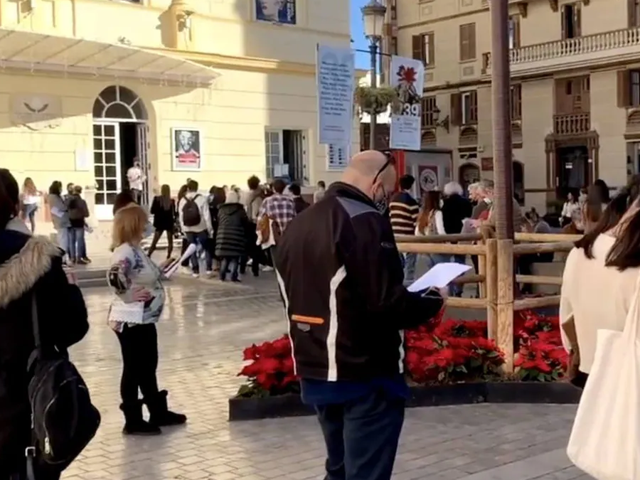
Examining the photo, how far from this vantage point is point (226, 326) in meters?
12.4

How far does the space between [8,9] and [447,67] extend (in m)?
28.5

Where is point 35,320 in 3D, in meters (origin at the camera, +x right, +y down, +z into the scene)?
(-0.95, 0.27, 3.26)

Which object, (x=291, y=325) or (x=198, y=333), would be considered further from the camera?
(x=198, y=333)

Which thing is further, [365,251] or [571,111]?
[571,111]

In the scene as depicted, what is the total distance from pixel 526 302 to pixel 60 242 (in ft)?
44.3

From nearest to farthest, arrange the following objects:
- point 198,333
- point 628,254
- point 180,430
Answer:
1. point 628,254
2. point 180,430
3. point 198,333

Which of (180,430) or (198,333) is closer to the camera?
(180,430)

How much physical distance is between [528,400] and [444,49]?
40.6 metres

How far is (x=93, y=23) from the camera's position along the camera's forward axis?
22558 millimetres

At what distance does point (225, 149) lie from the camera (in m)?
25.1

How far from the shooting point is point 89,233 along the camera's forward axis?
71.9ft

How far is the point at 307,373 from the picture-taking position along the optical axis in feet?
12.3

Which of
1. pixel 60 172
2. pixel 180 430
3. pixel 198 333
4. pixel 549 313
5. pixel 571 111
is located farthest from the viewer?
pixel 571 111

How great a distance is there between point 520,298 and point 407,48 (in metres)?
41.8

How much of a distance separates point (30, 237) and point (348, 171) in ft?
4.03

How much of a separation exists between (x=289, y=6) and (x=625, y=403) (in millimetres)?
24116

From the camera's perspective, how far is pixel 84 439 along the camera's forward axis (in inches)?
129

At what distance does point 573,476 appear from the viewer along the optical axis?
5578 mm

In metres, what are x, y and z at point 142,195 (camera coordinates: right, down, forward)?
(-4.29, -1.08, 23.66)

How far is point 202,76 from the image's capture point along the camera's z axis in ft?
78.2

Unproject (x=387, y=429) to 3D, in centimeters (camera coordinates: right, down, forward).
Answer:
(26, 72, 372)

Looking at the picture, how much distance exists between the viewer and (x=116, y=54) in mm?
21541
